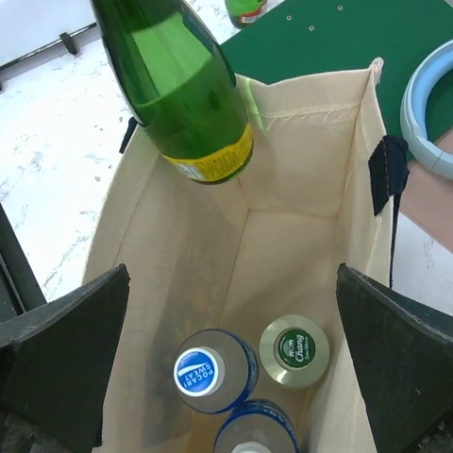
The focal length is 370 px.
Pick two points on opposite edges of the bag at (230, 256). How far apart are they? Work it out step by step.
Real size ≈ 17.9 cm
Edge pixels: (90, 256), (390, 256)
Apparent size = 390 − 90 = 300 px
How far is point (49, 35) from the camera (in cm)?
60.4
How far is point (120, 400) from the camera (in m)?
0.251
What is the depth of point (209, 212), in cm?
37.1
